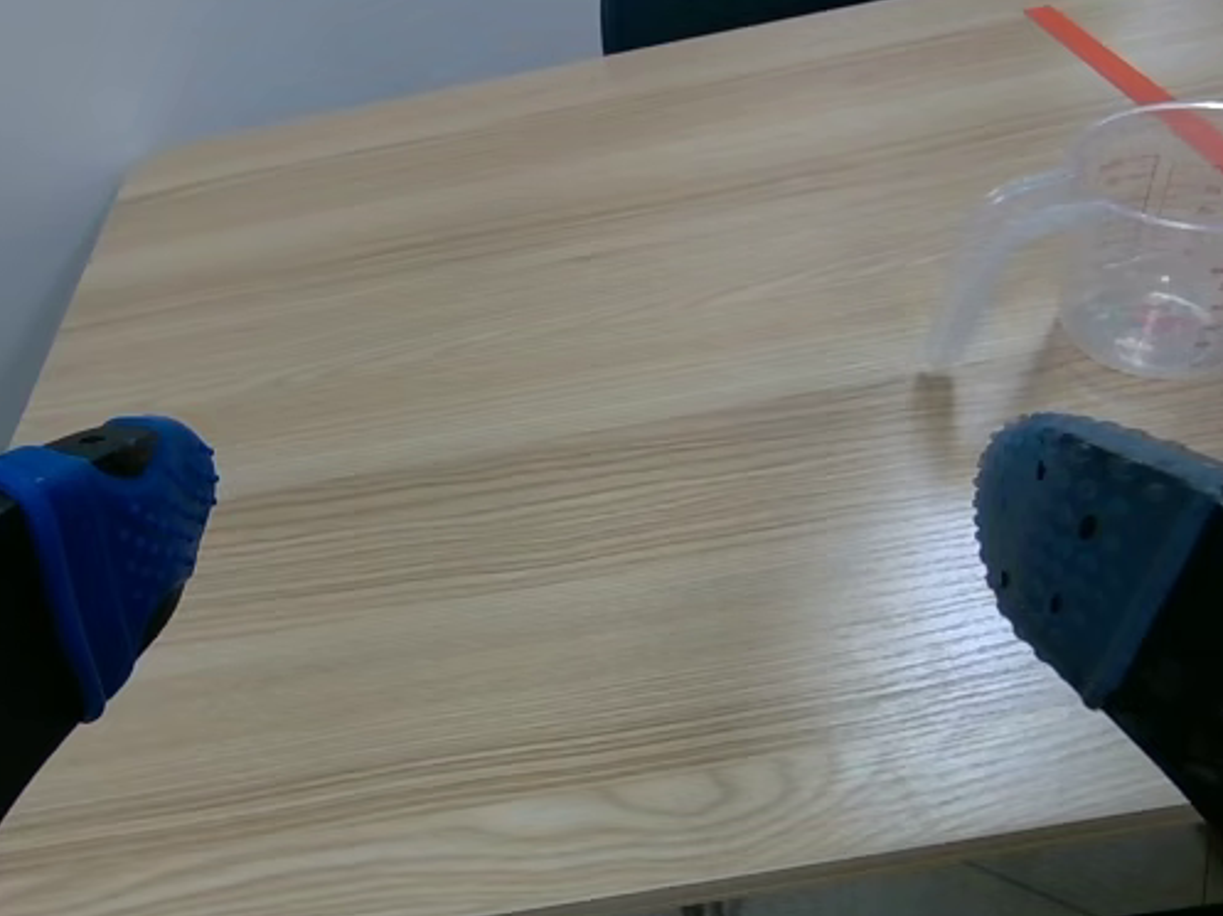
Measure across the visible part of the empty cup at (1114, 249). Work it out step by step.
Real size: about 10.7 cm
Opposite edges: (1112, 367), (1118, 111)
Apparent size = sqrt((1118 - 1112)^2 + (367 - 111)^2) = 256 px
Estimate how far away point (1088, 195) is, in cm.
38.1
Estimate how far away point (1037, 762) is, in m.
0.30
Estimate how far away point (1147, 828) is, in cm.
28.9
